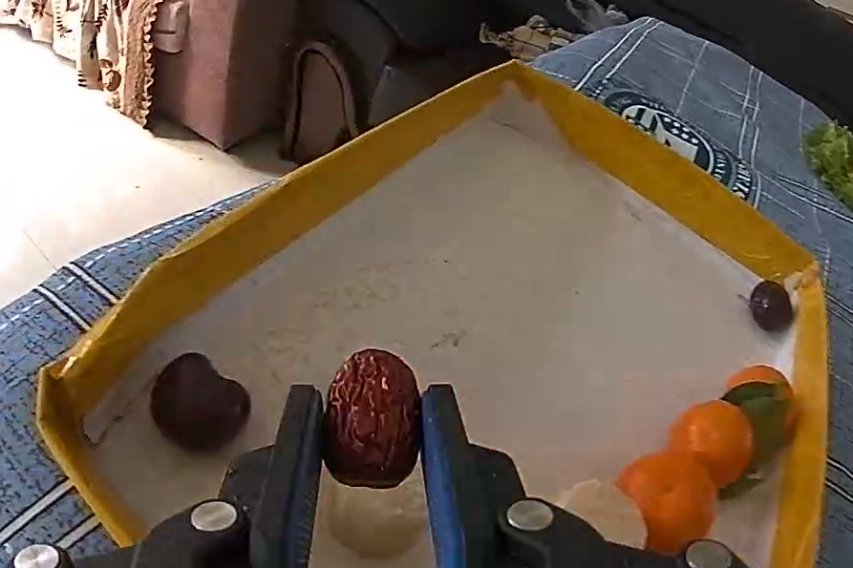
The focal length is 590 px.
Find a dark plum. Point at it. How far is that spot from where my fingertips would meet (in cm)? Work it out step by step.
Where the fingertips would meet: pixel (370, 401), depth ≈ 13.1 cm
Dark plum: pixel (201, 402), depth ≈ 15.9 cm
Ahead = object depth − fingertip depth = 15.9 − 13.1 = 2.8 cm
Right of the fingertips ≈ -4.8 cm
Down from the fingertips ≈ 0.9 cm
Total distance = √(ahead² + right² + down²) = √(2.8² + (-4.8)² + 0.9²) = 5.6 cm
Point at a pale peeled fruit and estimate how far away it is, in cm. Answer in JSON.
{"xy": [375, 521], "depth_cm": 14.1}
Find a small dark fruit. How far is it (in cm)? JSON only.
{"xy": [772, 305], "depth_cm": 26.6}
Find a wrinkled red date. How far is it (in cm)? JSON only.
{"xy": [373, 431], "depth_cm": 10.5}
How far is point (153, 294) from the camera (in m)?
0.16
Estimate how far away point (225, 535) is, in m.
0.07
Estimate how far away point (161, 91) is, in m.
1.54
